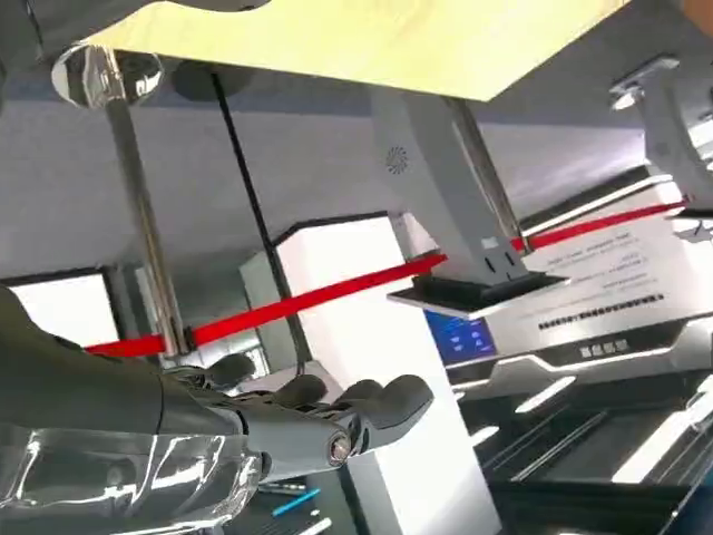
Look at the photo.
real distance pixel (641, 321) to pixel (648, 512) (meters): 3.4
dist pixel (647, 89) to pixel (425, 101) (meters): 2.0
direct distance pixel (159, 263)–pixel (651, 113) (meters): 2.8
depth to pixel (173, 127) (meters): 1.8
